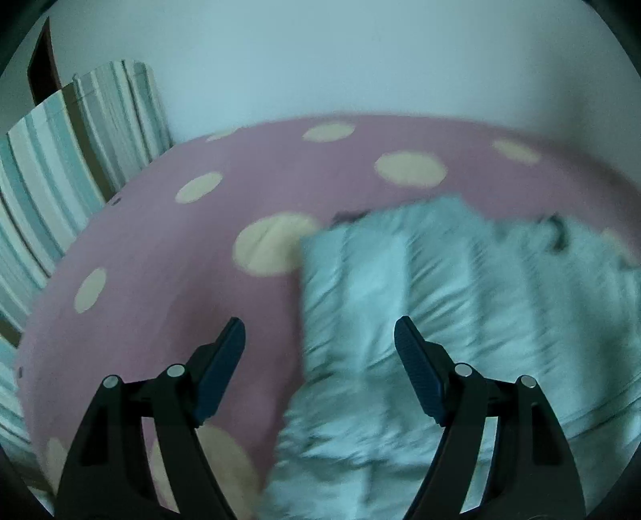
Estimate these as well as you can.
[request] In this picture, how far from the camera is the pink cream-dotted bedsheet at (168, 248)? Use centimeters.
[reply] 29.6
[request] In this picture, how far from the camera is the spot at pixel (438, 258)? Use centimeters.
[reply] 17.0
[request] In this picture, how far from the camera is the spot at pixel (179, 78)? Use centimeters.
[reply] 51.0
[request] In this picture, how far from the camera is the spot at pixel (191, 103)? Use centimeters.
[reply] 57.8
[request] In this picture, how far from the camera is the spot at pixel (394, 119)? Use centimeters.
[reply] 45.0
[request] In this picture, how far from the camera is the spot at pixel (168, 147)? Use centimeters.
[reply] 71.1
